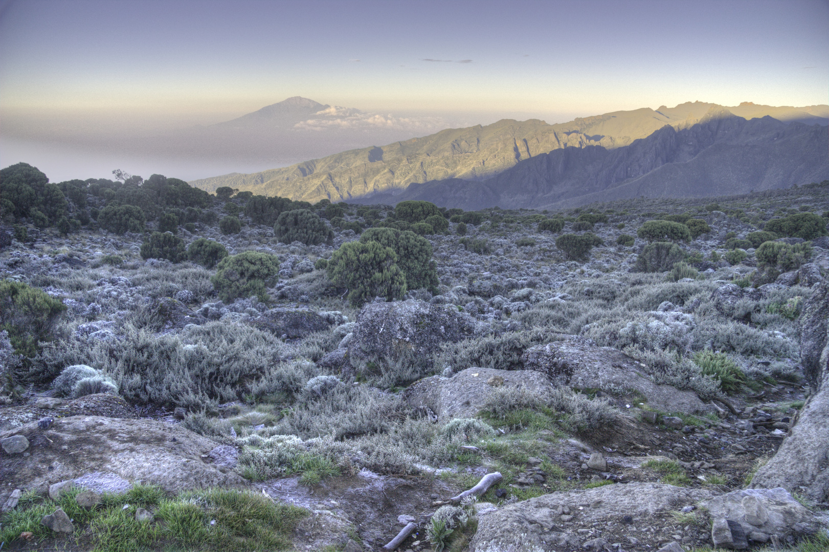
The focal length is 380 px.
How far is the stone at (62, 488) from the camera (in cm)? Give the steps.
Edges: (49, 497), (73, 479)
True size ≈ 19.3 cm
Apparent size = √((73 - 49)² + (497 - 479)²) = 30 px
Distance = focal length · true size / apparent size = 380 · 19.3 / 30 = 244.5 cm
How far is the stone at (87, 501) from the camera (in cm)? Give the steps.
Edges: (75, 500), (102, 500)
True size ≈ 16.9 cm
Apparent size = 102 - 75 = 27 px
Distance = focal length · true size / apparent size = 380 · 16.9 / 27 = 237.9 cm
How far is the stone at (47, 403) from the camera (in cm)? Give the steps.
Edges: (35, 402), (61, 402)
True size ≈ 28.7 cm
Apparent size = 61 - 35 = 26 px
Distance = focal length · true size / apparent size = 380 · 28.7 / 26 = 419.5 cm
